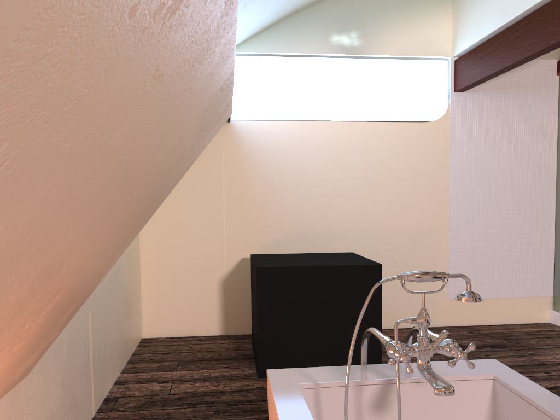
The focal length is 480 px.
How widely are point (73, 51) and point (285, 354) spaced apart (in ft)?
10.1

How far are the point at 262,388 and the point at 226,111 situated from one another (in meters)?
2.07

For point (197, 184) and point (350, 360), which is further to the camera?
point (197, 184)

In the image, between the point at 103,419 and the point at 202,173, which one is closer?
the point at 103,419

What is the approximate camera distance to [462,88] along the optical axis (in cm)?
433

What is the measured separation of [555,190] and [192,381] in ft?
12.3

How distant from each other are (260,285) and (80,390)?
49.5 inches

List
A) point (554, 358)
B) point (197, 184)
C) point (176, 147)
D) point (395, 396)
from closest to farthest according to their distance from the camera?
1. point (176, 147)
2. point (395, 396)
3. point (554, 358)
4. point (197, 184)

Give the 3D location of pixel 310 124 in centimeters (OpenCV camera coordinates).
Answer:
(27, -94, 436)

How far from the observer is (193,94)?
3.33 feet

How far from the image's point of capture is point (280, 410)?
1.31 m

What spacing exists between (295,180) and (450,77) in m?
1.75

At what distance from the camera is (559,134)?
4.57 m

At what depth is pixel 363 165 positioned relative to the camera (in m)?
4.42

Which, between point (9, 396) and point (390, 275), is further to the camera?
point (390, 275)

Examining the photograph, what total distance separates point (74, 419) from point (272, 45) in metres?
3.34

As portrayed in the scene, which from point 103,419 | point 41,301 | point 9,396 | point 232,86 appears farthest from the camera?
point 103,419

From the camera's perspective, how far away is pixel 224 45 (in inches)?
37.9

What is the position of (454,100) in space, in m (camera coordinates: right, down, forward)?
(1.61, -1.19, 4.49)

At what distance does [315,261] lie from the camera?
140 inches

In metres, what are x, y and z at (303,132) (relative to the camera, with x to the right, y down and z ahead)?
(0.21, -0.87, 4.35)

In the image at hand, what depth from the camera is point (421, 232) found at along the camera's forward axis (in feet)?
14.8

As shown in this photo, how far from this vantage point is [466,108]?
14.8ft
